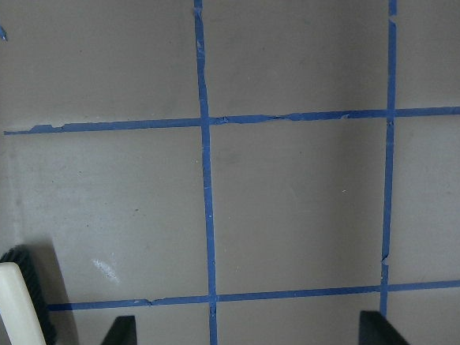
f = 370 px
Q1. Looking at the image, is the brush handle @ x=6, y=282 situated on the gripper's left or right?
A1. I'd say left.

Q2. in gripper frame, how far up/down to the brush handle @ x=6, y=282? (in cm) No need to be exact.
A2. It's 8cm down.

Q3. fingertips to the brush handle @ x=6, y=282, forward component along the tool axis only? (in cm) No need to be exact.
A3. 26cm along the approach axis.

